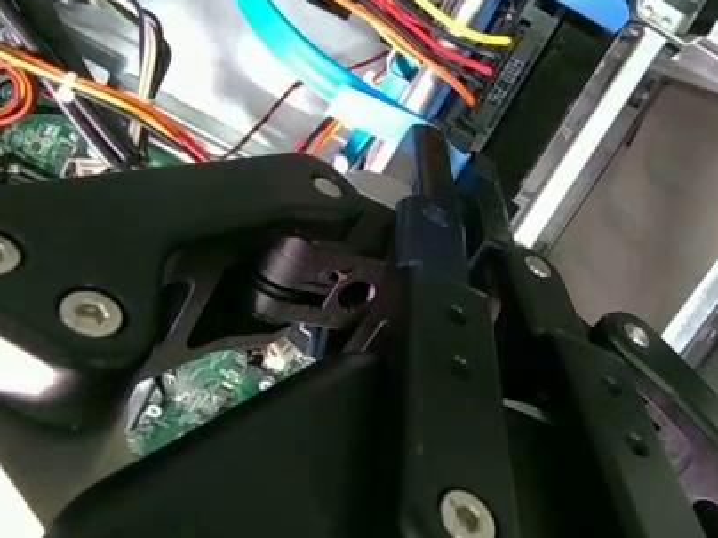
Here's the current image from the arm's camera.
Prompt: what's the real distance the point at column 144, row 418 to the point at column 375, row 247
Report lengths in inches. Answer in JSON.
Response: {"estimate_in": 11.0}

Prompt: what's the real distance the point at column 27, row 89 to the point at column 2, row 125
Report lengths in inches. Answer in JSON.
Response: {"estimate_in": 0.9}

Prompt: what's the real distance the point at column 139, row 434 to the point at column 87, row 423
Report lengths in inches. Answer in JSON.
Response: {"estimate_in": 12.3}

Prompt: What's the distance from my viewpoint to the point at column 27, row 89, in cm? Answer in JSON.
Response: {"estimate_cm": 27.0}

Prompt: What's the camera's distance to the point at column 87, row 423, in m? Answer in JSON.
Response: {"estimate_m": 0.072}

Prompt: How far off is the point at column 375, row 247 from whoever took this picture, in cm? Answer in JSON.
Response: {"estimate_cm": 11.9}

